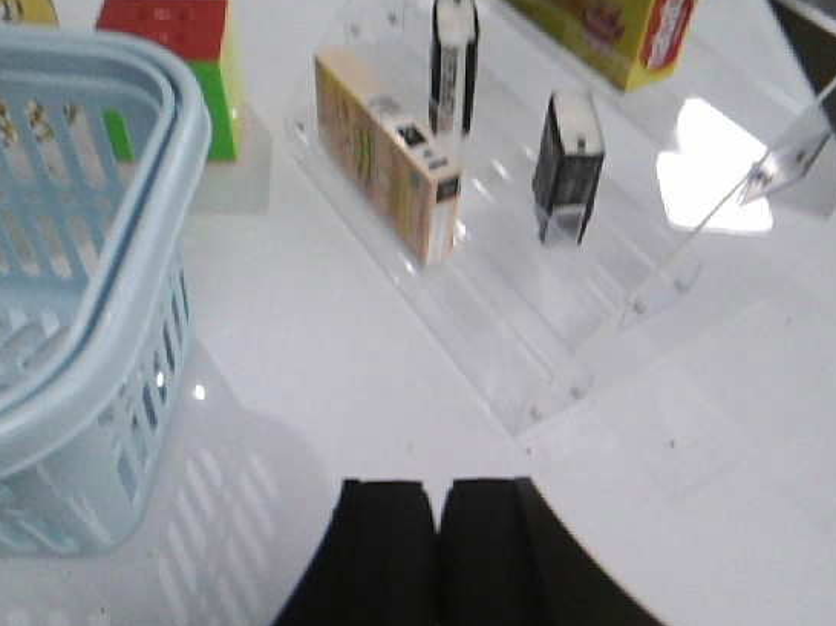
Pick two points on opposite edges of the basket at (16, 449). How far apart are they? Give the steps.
True span ≈ 24.7 cm
Opposite edges: (74, 34), (74, 553)
Span in the image = 553 − 34 = 519 px
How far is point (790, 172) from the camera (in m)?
0.380
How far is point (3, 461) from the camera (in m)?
0.233
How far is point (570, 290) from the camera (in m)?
0.525
